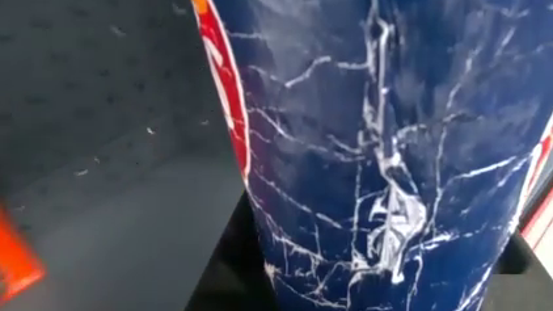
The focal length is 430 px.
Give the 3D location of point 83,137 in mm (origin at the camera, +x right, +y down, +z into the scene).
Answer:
(-149, -14, 355)

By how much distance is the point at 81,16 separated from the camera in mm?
309

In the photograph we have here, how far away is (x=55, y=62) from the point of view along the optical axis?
31.2cm

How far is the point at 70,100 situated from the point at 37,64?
35 millimetres

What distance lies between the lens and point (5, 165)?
0.323 metres

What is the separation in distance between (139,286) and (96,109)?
0.457 ft

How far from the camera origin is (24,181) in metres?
0.338

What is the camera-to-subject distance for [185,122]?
42.5 centimetres

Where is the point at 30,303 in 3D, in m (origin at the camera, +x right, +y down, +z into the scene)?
(-0.176, 0.107, 0.330)

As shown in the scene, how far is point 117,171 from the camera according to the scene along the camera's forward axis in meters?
0.394

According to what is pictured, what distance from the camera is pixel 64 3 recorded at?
29.6 cm

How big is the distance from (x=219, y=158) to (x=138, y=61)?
0.125 m

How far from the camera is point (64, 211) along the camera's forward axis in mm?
375

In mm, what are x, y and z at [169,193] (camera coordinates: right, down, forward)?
(-96, 35, 406)

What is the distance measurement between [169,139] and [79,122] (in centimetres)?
8.9

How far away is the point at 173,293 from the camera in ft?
1.101

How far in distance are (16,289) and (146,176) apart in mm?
134

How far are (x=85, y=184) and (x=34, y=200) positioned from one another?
0.038m
